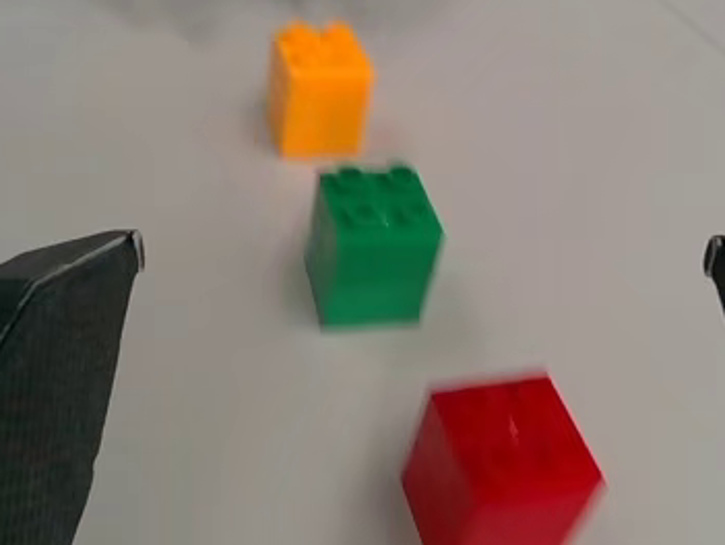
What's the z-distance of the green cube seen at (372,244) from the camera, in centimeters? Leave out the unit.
22.0
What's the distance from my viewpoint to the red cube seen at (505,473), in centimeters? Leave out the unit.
17.1
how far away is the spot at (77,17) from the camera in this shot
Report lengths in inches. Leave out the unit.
13.3
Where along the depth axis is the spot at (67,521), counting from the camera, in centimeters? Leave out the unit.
8.0
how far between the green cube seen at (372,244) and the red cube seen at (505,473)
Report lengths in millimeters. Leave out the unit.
74
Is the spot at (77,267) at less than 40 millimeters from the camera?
No
